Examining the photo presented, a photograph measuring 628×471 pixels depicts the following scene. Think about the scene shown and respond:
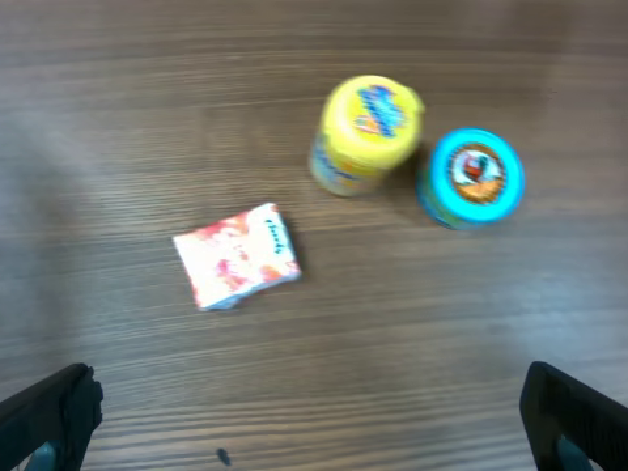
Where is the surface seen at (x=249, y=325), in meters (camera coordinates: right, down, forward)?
(-0.047, 0.065, 0.306)

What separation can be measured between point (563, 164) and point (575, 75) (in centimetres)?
9.0

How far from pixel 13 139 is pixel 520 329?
1.346ft

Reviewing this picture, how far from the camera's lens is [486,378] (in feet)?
1.071

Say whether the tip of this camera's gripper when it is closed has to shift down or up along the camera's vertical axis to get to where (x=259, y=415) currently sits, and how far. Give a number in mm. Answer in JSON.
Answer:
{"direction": "down", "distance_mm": 93}

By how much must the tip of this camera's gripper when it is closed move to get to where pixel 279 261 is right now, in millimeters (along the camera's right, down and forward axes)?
(-22, -17, 190)

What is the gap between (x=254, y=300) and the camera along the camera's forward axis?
1.016 ft

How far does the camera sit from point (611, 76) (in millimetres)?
395

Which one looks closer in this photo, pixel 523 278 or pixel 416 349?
pixel 416 349

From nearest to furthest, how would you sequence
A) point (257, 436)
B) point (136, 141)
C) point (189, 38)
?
point (257, 436) → point (136, 141) → point (189, 38)

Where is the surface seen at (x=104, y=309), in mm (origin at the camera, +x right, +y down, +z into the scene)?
(-147, 52, 293)

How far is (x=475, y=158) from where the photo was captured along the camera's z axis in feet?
1.052

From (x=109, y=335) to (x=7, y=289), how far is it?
2.98 inches

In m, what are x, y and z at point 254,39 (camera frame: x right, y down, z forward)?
(-0.049, -0.160, 0.346)

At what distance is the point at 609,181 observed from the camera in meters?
0.374

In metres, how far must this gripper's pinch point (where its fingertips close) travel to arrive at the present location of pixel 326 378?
0.225

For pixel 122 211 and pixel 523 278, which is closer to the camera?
pixel 122 211

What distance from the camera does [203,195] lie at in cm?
31.8

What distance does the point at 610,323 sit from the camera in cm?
35.1

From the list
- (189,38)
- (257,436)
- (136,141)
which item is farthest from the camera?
(189,38)

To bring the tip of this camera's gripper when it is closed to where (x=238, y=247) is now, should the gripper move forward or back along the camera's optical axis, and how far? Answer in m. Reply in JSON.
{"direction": "forward", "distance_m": 0.187}

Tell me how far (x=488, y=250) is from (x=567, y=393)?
283 millimetres

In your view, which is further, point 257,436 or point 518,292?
point 518,292

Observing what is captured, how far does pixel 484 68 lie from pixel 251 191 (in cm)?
23.5

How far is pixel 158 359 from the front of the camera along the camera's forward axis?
0.293 m

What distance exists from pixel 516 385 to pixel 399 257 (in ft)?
0.442

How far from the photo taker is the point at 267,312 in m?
0.310
